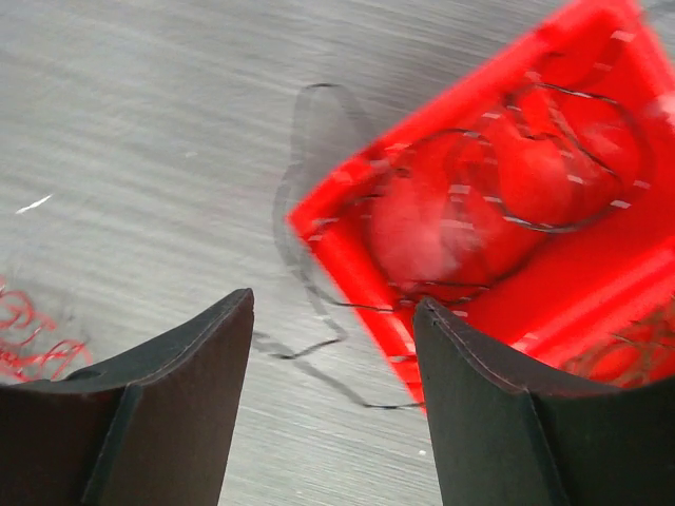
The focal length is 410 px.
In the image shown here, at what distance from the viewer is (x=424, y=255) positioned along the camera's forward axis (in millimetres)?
260

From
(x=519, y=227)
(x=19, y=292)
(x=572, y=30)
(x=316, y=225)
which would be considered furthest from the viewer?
(x=19, y=292)

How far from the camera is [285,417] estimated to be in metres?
0.282

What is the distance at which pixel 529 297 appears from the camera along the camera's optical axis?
21.0 cm

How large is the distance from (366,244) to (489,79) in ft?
0.392

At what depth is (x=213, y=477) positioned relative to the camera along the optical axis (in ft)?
0.342

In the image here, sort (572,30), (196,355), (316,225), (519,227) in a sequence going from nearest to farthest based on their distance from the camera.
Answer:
(196,355) → (572,30) → (316,225) → (519,227)

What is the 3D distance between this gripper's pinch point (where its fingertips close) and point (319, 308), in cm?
12.3

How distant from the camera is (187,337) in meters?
0.098

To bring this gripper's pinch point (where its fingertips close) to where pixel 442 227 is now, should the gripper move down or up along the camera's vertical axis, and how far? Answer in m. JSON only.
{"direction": "up", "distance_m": 0.034}

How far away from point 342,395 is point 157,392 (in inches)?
8.71

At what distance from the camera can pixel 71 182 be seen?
0.267m

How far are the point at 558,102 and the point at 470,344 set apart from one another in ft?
0.656

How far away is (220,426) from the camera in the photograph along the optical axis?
0.110 m

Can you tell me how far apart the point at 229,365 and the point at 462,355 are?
0.065 metres

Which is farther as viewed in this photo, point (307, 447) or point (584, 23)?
point (307, 447)

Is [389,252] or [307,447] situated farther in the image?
[307,447]

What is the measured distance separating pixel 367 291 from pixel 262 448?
0.149 meters

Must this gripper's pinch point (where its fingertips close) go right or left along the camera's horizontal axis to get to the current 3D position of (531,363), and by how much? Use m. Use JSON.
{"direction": "right", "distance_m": 0.042}

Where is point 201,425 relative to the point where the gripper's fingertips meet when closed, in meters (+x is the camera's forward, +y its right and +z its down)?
(-0.054, -0.029, 0.022)

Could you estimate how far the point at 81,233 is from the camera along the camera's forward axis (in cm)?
27.1

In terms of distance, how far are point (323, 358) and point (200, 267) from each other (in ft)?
0.331

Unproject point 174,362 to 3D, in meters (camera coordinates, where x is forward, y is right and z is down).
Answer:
(0.083, -0.033, 0.022)

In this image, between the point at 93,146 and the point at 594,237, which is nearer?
the point at 594,237

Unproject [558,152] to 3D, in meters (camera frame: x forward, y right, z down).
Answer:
(0.247, 0.132, -0.061)

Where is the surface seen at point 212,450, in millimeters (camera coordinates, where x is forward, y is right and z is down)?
(103, -32, 50)

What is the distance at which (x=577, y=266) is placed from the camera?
0.207 metres
